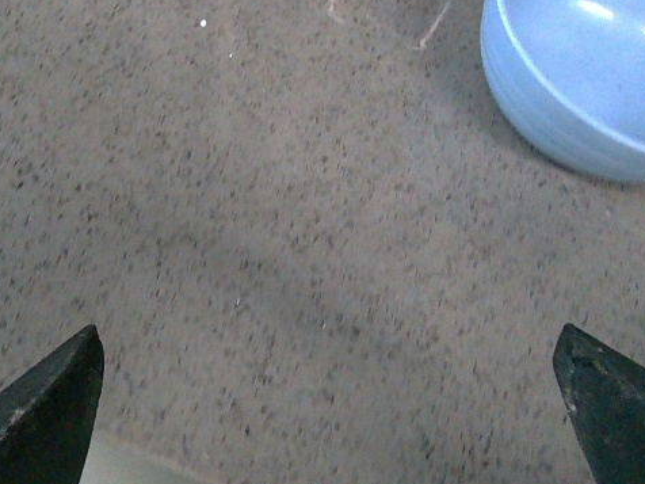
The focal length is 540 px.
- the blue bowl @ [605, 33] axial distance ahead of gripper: 210 mm.
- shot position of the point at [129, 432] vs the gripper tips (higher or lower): Lower.
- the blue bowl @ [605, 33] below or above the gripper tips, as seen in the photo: Above.
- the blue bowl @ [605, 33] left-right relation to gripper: Right.
